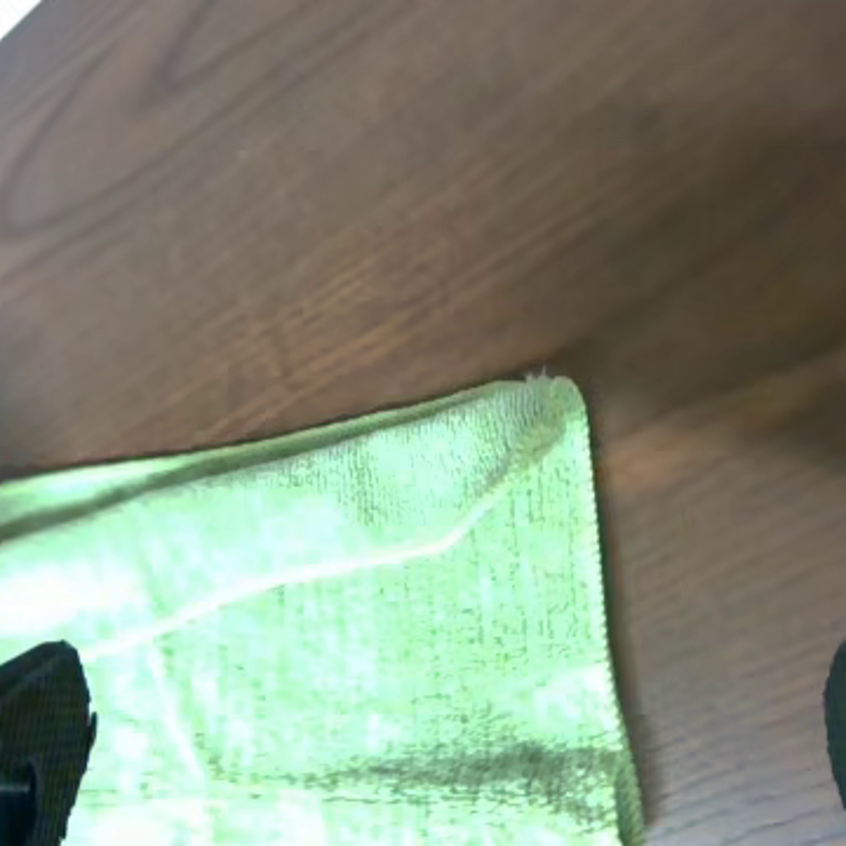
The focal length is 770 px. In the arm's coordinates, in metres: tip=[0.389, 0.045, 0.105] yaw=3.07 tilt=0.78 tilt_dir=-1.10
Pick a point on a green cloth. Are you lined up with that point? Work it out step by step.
Green cloth: pixel (320, 591)
Where the gripper would land if it went straight down: (653, 644)
Offset right in the picture ≈ -0.102 m
Offset up in the picture ≈ 0.013 m
Picture right, in the arm's axes = (cos(yaw), sin(yaw)) = (cos(3.07), sin(3.07)) = (-0.997, 0.072)
Picture up, in the arm's axes = (-sin(yaw), cos(yaw)) = (-0.072, -0.997)
Move = offset right × picture right + offset up × picture up = -0.102 × (-0.997, 0.072) + 0.013 × (-0.072, -0.997) = (0.101, -0.020) m
New position = tip + move = (0.389, 0.045) + (0.101, -0.020) = (0.490, 0.025) m
Length of the move = √(0.101² + (-0.020)²) = 0.103 m
Lined up (within 0.02 m)? 0.103 ≥ 0.02, so no
